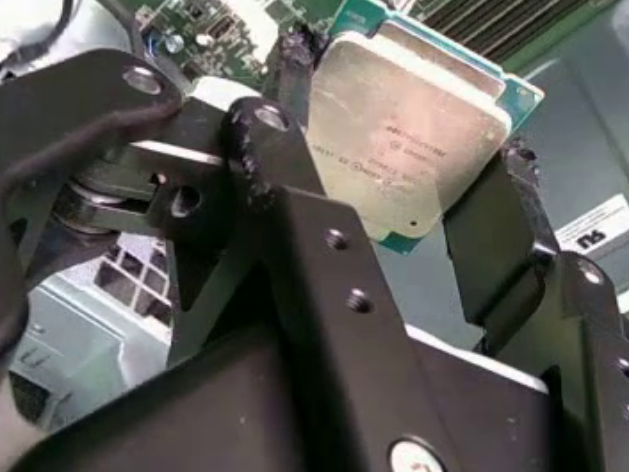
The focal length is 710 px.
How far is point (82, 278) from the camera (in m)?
0.292
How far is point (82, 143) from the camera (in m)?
0.088
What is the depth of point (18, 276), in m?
0.066
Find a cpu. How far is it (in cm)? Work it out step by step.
Location: (403, 145)
Edges: (311, 80), (476, 176)
Size in pixels = sqrt((476 - 311)**2 + (176 - 80)**2) = 191 px
True size ~ 4.1 cm
Depth = focal length * true size / size in pixels = 710 * 4.1 / 191 = 15.2 cm
